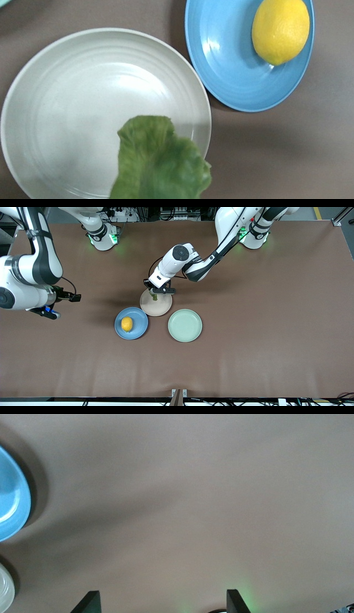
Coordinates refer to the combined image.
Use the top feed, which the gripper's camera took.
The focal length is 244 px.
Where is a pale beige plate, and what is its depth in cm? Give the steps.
Location: (63, 120)
Endpoints: (15, 179), (184, 59)
Size in pixels = √((184 − 15)² + (179 − 59)²) = 207 px
Real size ≈ 18.7 cm
Depth = focal length × real size / size in pixels = 244 × 18.7 / 207 = 22.0 cm
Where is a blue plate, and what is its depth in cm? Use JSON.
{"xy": [219, 44], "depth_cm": 28.9}
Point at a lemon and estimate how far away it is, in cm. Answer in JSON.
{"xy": [280, 26], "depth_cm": 26.6}
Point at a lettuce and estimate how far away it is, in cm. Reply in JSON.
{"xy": [159, 176], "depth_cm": 12.6}
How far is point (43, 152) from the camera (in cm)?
22.1
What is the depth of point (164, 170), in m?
0.127
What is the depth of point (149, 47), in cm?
24.0
